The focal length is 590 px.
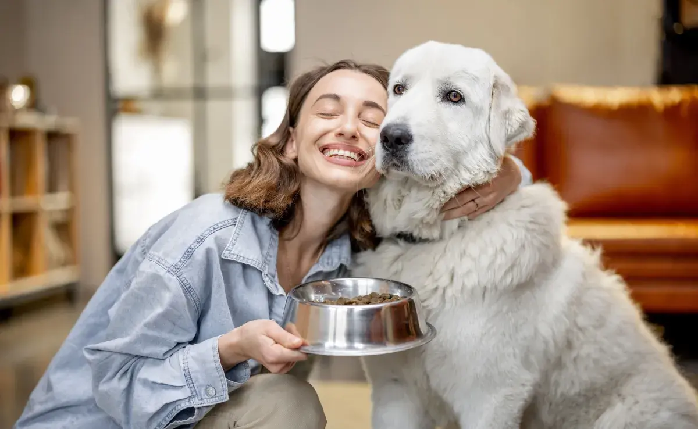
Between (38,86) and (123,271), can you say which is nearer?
(123,271)

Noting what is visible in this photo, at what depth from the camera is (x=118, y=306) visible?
146cm

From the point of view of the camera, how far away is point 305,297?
1395 mm

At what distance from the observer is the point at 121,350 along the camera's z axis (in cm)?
142

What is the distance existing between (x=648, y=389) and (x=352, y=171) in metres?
0.95

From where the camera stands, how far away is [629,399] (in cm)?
153

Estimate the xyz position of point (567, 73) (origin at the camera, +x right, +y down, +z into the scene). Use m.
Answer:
(1.79, -1.16, 4.82)

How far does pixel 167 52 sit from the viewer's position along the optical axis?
592 centimetres

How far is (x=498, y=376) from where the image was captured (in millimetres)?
1409

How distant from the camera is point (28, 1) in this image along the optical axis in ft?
18.8

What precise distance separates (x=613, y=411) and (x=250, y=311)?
3.22ft

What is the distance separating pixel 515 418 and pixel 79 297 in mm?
4652

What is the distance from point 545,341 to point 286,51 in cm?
467

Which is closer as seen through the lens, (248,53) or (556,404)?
(556,404)

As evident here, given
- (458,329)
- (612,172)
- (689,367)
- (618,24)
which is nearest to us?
(458,329)

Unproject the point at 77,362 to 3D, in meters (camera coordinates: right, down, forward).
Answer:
(-0.74, 0.40, 1.60)

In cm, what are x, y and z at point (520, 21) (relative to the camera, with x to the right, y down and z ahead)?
(143, -160, 487)

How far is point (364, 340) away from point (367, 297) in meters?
0.17

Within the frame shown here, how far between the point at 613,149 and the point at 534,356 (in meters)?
2.57

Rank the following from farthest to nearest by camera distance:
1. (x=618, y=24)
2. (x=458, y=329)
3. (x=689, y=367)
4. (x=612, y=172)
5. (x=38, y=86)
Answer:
(x=38, y=86)
(x=618, y=24)
(x=612, y=172)
(x=689, y=367)
(x=458, y=329)

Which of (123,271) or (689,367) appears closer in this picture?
(123,271)

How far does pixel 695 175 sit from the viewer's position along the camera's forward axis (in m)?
3.51

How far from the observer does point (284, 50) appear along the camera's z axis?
564cm
